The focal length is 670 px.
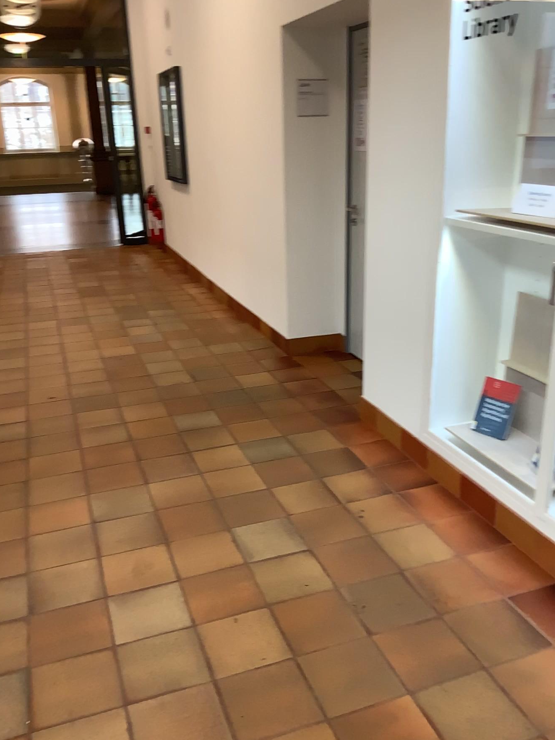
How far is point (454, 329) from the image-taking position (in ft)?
9.63

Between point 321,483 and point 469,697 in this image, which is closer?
point 469,697

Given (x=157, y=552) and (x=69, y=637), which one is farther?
(x=157, y=552)

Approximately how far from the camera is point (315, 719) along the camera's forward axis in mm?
1801

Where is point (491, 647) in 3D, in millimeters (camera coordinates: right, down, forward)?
(653, 845, 2030)

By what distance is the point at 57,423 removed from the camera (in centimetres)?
367

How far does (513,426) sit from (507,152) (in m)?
1.16

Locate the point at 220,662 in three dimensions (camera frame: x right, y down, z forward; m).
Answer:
(-0.17, 0.87, 2.00)

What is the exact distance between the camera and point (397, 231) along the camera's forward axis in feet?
10.4

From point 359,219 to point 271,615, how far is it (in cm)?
300

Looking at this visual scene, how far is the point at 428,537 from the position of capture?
2.60 m

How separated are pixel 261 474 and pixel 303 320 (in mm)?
1848

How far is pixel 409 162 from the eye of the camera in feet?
9.89

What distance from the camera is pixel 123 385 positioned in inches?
165

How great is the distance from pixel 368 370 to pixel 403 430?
1.28 feet

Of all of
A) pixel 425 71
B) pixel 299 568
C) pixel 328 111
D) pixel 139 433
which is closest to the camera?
pixel 299 568

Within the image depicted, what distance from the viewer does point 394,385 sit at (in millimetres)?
3393

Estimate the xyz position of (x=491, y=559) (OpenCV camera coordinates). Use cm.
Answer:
(79, 70, 245)

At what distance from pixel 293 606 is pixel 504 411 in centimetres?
128

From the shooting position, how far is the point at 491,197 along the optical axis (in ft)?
9.16

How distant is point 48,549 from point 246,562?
77cm

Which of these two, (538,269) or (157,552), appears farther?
(538,269)

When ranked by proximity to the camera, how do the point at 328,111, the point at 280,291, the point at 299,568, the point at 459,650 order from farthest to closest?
the point at 280,291 > the point at 328,111 > the point at 299,568 > the point at 459,650
